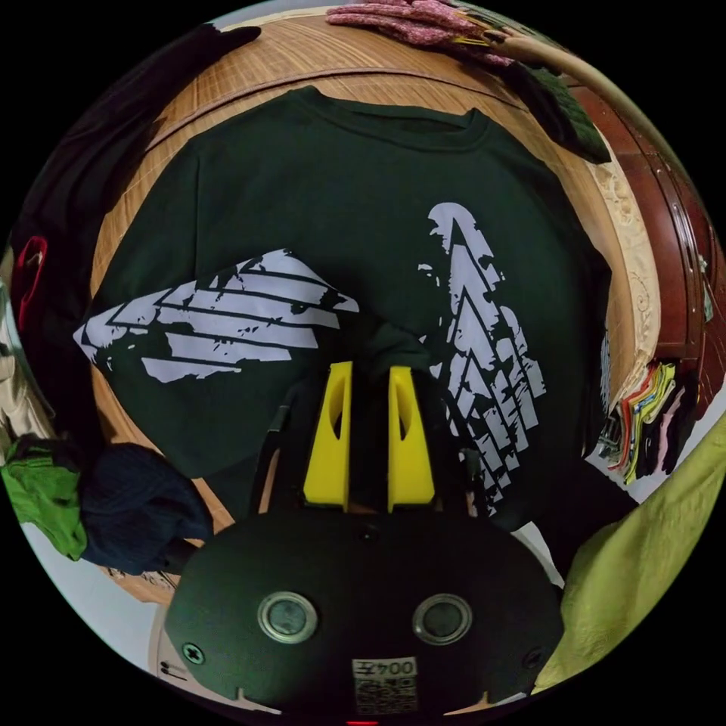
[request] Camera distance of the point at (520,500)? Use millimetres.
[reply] roughly 311 millimetres
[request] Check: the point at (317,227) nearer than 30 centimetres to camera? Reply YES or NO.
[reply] YES
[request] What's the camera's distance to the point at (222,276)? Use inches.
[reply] roughly 6 inches
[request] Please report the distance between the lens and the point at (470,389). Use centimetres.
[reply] roughly 23 centimetres
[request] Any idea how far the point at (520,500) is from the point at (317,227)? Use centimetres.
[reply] roughly 55 centimetres
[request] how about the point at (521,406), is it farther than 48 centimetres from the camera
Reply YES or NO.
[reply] NO
